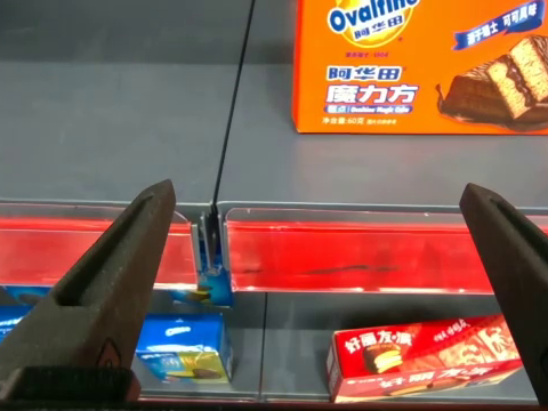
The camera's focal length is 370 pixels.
The camera sees the spot at (247, 16) at a depth of 325 millimeters.
The red rail at (388, 247) has a depth from the camera of 200 millimeters.
Along the depth axis, the spot at (434, 120) lies beyond the spot at (436, 30) by 40 millimeters.
The spot at (137, 117) has a depth from the camera of 248 millimeters.
The spot at (211, 272) is at a depth of 218 millimeters.
The distance separating the red rail at (388, 247) and the orange carton at (445, 63) is roughly 104 millimeters.
